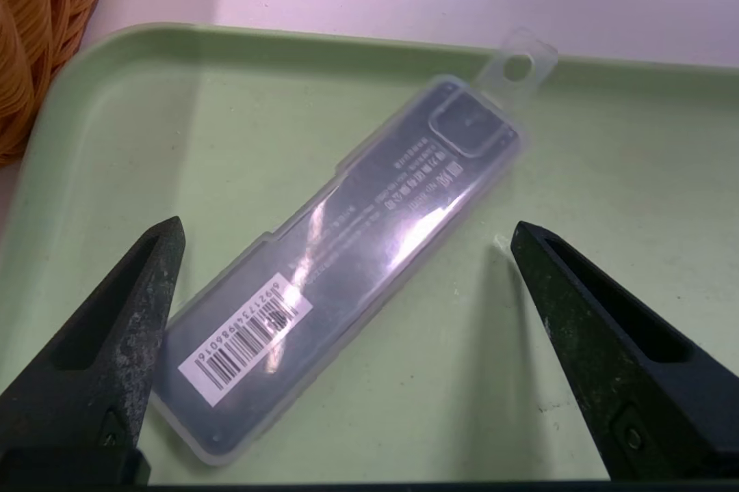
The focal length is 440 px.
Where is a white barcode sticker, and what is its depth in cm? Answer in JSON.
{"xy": [245, 340], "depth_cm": 11.0}
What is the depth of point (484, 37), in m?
0.161
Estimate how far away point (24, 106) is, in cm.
12.5
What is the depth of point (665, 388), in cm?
6.9
